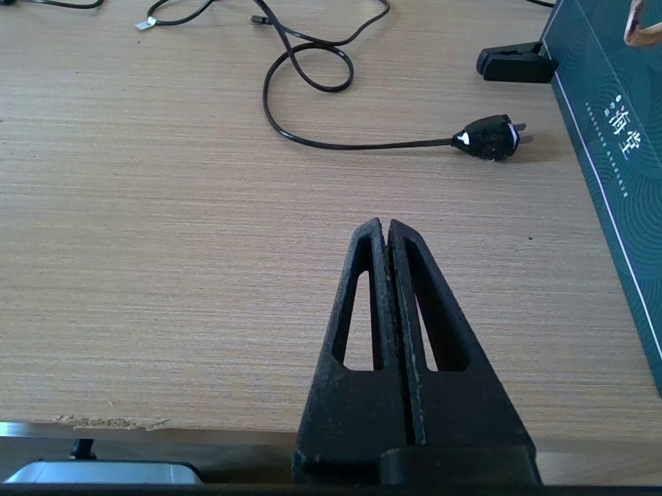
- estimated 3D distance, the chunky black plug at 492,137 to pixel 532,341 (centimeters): 15.2
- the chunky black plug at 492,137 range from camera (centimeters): 32.7
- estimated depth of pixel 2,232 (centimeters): 30.7
